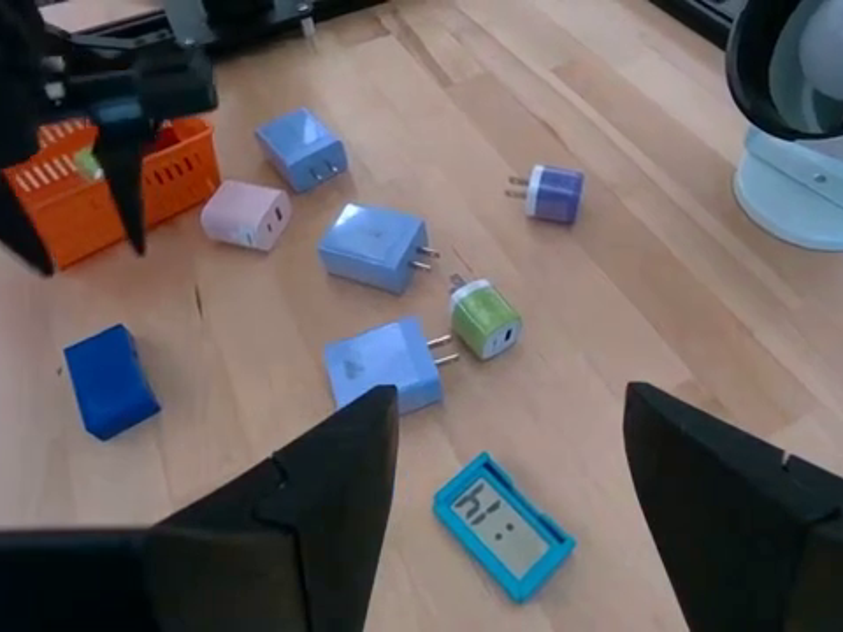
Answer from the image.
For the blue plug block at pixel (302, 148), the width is 48 mm.
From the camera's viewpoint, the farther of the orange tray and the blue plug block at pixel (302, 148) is the blue plug block.
